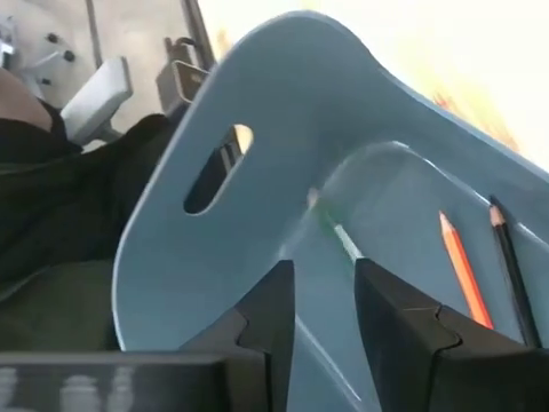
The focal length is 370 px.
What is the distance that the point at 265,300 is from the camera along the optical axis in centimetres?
7.7

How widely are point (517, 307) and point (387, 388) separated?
0.455 feet

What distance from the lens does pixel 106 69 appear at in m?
0.739

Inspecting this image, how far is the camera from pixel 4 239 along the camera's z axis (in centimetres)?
57.3

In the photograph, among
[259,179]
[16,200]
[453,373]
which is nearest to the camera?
[453,373]

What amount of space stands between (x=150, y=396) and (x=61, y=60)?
333.6 cm

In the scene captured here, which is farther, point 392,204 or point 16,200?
point 16,200

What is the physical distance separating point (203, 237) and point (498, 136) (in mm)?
180

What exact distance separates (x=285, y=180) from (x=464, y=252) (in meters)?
0.114

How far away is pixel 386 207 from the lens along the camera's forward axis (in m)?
0.234

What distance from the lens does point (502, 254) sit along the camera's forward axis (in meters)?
0.185

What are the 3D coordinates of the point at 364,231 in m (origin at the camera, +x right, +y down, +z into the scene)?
(0.059, 0.017, 0.241)

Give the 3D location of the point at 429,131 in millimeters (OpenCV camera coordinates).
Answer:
(80, -39, 187)

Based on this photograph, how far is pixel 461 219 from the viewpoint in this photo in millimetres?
204

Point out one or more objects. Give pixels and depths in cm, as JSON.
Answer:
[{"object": "green pencil", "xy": [336, 234], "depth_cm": 25.4}, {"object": "black pencil", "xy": [509, 272], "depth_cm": 18.2}, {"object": "orange-red pencil", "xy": [463, 278], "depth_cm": 19.4}]

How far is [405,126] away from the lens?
0.213m

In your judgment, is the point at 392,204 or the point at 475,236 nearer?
the point at 475,236

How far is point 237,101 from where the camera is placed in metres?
0.182
